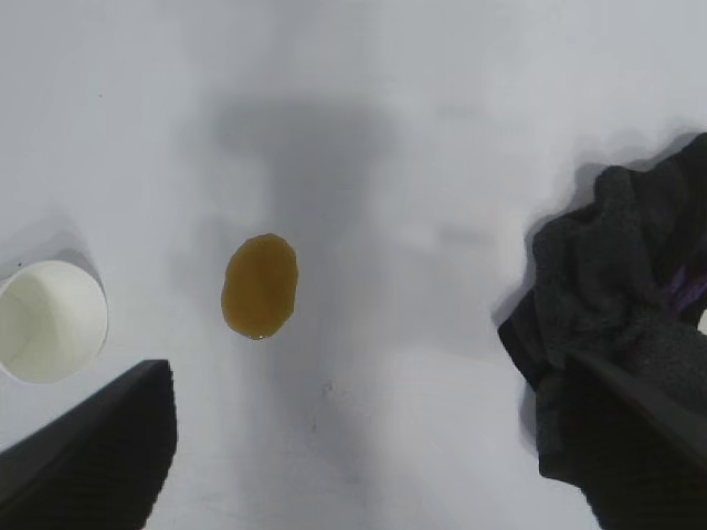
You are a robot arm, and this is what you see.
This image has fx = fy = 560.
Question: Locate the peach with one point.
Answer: No peach in view

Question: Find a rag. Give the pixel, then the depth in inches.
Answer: (619, 343), 8.4 in

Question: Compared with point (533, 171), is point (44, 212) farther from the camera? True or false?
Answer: True

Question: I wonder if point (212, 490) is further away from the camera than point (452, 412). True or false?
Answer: True

